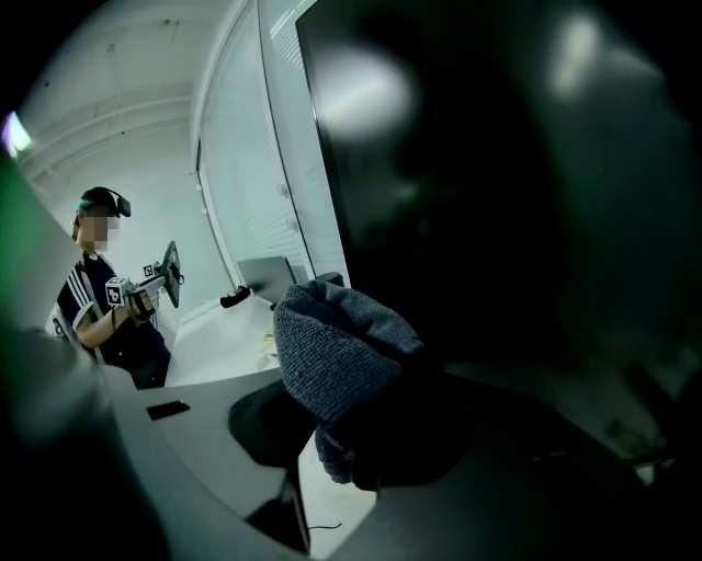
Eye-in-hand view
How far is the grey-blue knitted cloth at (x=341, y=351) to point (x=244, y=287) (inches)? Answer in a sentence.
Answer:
Measured in 3D, the distance from the grey-blue knitted cloth at (x=341, y=351) to point (x=244, y=287) is 52.7 in.
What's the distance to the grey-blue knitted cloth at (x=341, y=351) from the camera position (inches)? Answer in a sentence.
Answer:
Looking through the camera, the grey-blue knitted cloth at (x=341, y=351) is about 2.5 in away.
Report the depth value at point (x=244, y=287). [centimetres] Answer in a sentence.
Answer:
Point (x=244, y=287) lies at roughly 111.2 cm from the camera.
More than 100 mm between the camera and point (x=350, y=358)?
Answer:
no
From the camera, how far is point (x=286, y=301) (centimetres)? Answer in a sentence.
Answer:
The z-distance from the camera to point (x=286, y=301) is 8.8 cm.
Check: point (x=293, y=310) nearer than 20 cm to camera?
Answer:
yes
